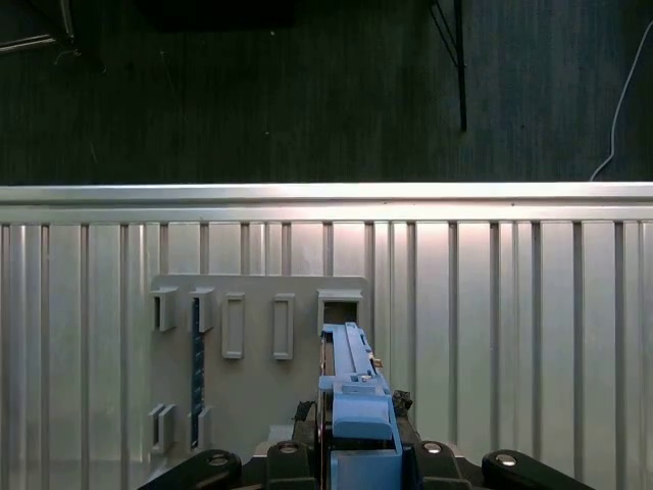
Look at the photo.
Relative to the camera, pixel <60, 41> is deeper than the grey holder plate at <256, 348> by 68 centimetres.
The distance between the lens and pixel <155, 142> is 122 centimetres.
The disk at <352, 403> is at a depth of 12 centimetres.
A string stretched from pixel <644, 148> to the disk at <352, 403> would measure 148 centimetres.
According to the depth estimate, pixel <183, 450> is 38 centimetres from the camera.
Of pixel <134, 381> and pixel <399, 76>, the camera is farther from pixel <399, 76>.
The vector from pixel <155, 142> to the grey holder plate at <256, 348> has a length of 105 centimetres.
